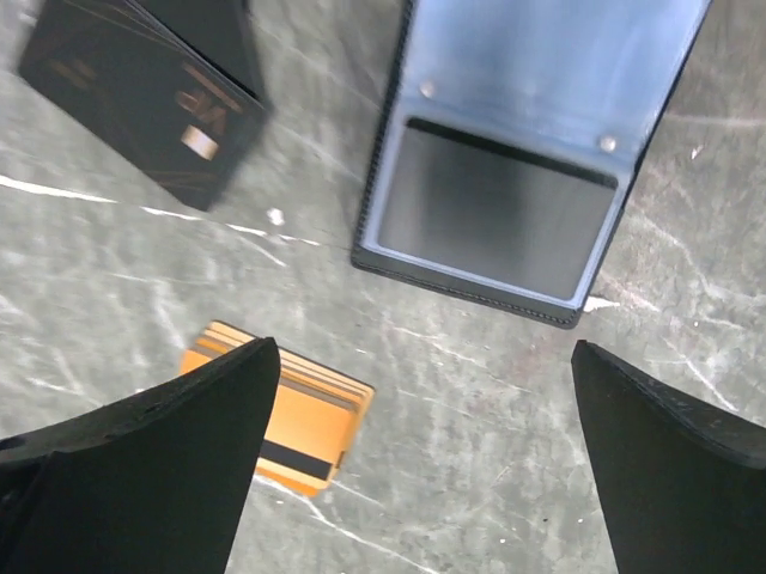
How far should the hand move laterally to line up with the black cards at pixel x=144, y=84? Roughly 11.4 cm to the left for the black cards at pixel x=144, y=84.
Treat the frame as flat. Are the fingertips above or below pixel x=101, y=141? The fingertips appear below pixel x=101, y=141 in the frame.
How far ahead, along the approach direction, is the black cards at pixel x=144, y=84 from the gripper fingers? 10.9 cm more.
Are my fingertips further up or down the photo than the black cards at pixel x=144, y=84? In the photo, the fingertips appear further down.
